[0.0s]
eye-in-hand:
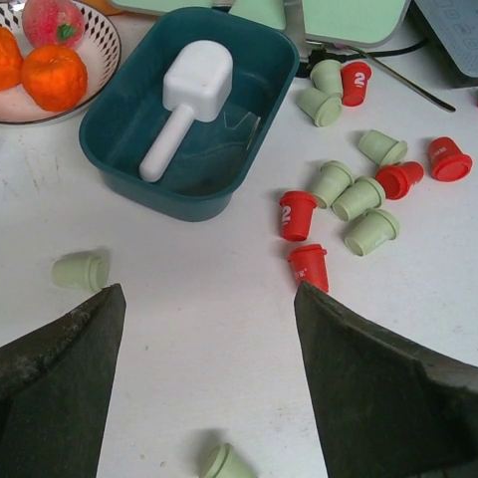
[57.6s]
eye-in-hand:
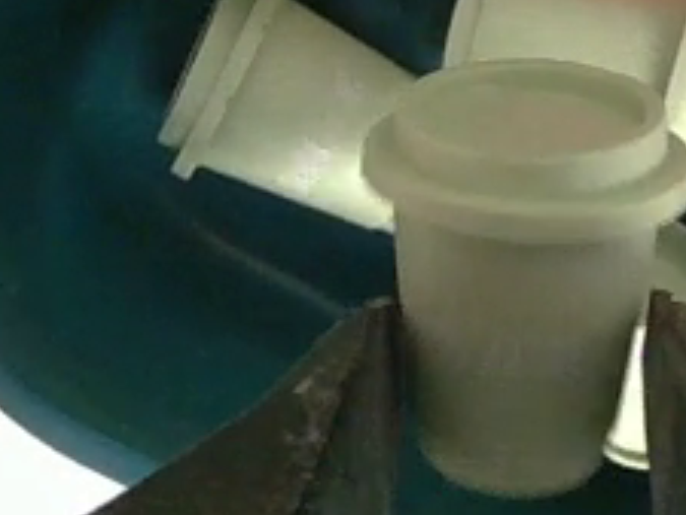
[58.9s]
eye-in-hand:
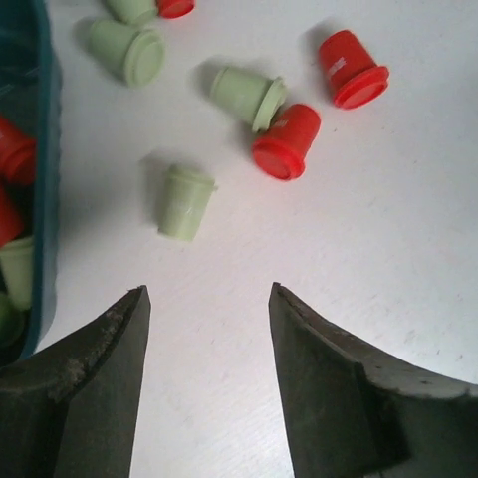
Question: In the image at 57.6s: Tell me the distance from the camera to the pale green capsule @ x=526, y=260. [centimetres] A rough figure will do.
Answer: ~12 cm

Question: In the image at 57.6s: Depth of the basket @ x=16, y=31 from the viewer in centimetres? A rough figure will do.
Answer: ~17 cm

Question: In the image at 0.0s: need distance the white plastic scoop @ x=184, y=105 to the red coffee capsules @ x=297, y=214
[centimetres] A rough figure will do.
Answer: ~18 cm

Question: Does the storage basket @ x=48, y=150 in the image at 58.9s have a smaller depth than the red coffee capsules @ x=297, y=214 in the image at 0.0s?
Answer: yes

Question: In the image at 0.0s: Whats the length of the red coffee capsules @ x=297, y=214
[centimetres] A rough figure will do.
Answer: ~5 cm

